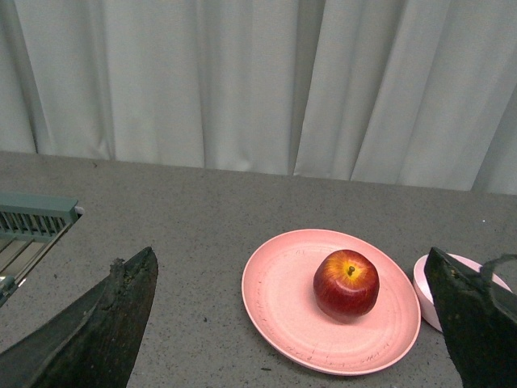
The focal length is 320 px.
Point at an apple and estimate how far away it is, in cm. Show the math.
Pixel: (345, 283)
Opposite edges: (327, 314), (365, 257)
Size in the image = √((365 − 327)² + (314 − 257)²) = 69 px
Actual size ≈ 8.3 cm
Depth = focal length × actual size ÷ size in the image = 320 × 8.3 ÷ 69 = 38.5 cm
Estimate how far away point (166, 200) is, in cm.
62.4
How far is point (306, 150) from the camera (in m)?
0.684
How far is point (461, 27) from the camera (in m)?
0.545
